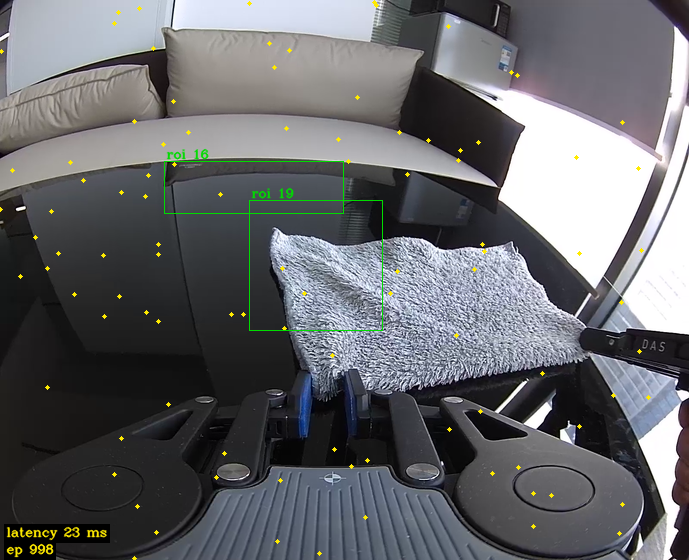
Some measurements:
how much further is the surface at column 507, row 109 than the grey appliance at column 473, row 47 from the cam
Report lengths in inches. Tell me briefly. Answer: About 8.6 inches.
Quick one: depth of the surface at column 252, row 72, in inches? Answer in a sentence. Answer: I'd say 34.7 inches.
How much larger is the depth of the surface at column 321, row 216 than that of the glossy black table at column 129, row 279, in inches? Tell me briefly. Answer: Estimated 4.4 inches.
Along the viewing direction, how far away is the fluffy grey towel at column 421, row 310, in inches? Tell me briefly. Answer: Roughly 8.1 inches.
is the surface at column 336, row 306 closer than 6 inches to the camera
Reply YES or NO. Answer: NO.
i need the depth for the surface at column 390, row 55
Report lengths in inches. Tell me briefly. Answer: Maybe 36.9 inches.
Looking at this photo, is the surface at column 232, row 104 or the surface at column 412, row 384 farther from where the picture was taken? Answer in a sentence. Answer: It's the surface at column 232, row 104.
